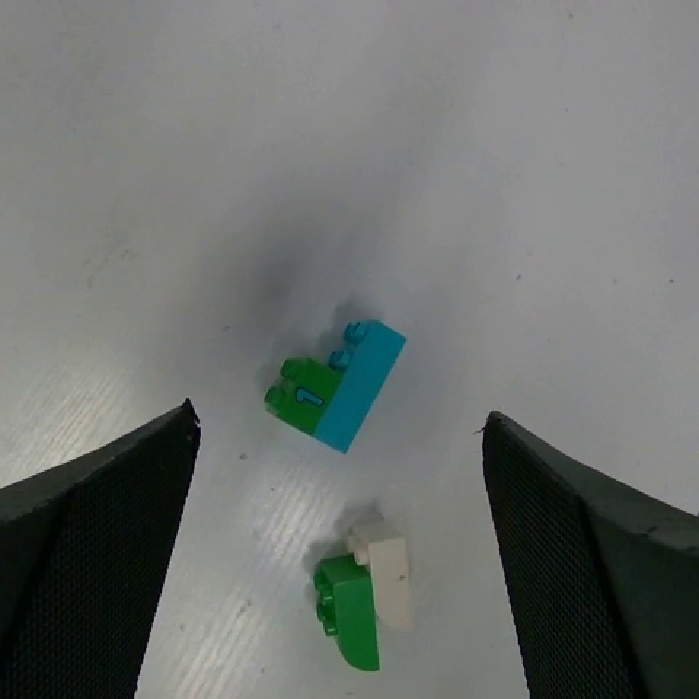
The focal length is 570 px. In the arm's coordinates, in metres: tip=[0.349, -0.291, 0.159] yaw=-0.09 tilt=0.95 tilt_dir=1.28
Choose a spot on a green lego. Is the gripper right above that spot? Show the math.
Green lego: pixel (340, 581)
Going straight down, the gripper lands at: (278, 400)
Gap right in the picture ≈ 0.032 m
Gap up in the picture ≈ -0.087 m
Picture right, in the arm's axes = (cos(yaw), sin(yaw)) = (cos(-0.09), sin(-0.09)) = (0.996, -0.090)
Picture up, in the arm's axes = (-sin(yaw), cos(yaw)) = (0.090, 0.996)
Move = gap right × picture right + gap up × picture up = 0.032 × (0.996, -0.090) + (-0.087) × (0.090, 0.996) = (0.024, -0.090) m
Goal = tip + move = (0.349, -0.291) + (0.024, -0.090) = (0.373, -0.381) m
Length of the move = √(0.024² + (-0.090)²) = 0.093 m
Lined up (within 0.02 m)? 0.093 ≥ 0.02, so no
